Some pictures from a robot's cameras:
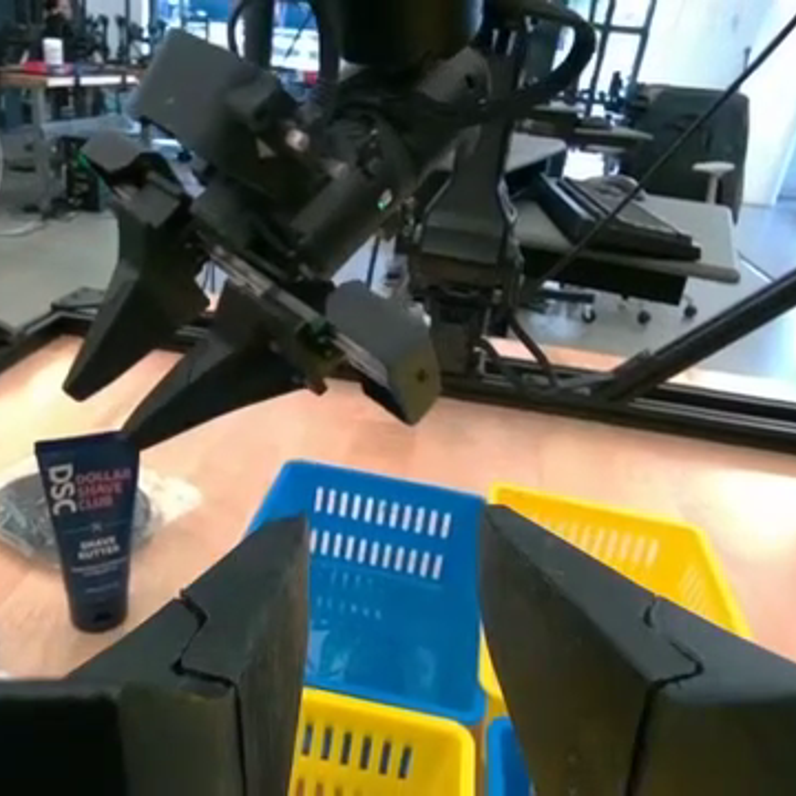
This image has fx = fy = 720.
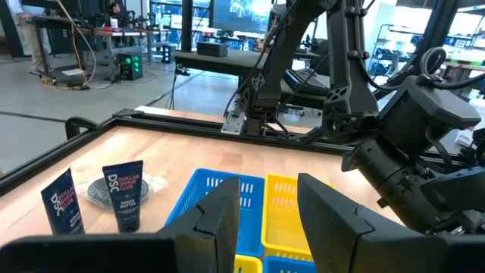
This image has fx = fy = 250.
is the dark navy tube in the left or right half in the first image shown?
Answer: left
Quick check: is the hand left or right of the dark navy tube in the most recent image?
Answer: right
